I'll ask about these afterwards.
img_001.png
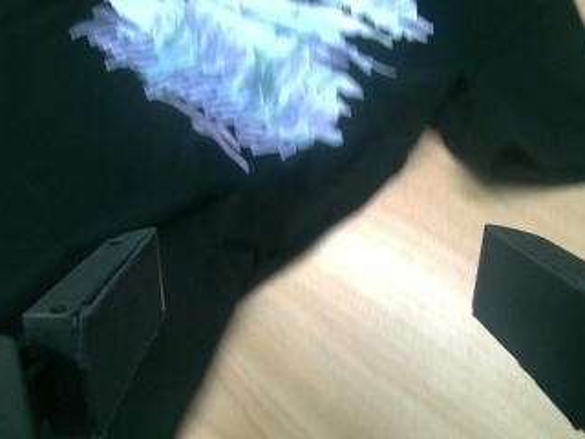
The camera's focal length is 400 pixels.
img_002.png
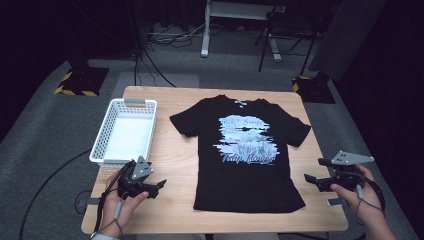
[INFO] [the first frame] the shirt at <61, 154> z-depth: 22.5 cm.
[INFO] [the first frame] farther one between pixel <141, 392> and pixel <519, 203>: Pixel <519, 203>.
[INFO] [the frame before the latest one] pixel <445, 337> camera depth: 18.8 cm.
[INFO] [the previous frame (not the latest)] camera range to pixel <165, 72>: 25.9 cm.
